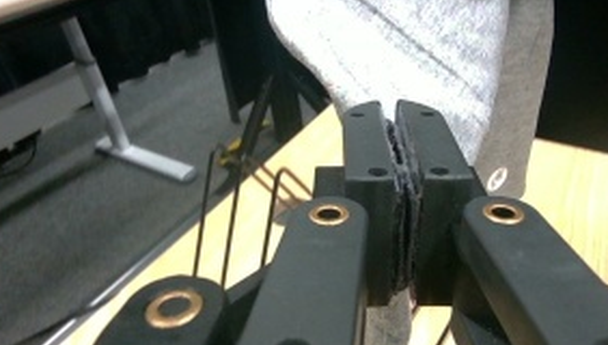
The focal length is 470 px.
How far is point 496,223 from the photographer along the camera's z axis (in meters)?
0.071

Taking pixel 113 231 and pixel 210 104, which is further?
pixel 210 104

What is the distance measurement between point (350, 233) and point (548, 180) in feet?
1.735

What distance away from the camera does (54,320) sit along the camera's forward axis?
1.303 metres

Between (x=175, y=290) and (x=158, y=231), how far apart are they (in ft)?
5.016

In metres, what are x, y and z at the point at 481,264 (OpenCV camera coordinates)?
(0.027, 0.014, 0.069)

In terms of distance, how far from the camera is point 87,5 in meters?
1.080

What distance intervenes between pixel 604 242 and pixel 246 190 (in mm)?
397

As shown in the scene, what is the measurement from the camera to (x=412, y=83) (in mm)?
164

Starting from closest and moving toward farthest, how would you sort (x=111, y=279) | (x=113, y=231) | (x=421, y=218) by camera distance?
(x=421, y=218), (x=111, y=279), (x=113, y=231)

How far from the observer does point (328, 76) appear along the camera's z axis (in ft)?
0.518

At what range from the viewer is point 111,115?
1.769 metres

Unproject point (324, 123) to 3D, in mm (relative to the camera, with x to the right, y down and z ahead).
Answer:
(31, -72, 686)

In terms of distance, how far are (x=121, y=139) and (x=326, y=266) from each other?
6.194ft

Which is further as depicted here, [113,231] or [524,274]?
[113,231]

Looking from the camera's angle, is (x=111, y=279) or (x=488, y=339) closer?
(x=488, y=339)

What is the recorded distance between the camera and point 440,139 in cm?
9.9

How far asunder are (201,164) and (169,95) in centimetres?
63.9

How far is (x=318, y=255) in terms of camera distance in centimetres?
6.5

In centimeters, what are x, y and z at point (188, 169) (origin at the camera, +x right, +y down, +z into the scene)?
(-39.9, -1.4, 170.0)

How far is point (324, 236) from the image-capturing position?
6.9 centimetres

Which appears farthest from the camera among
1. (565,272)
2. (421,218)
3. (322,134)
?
(322,134)

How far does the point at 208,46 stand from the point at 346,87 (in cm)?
270.8
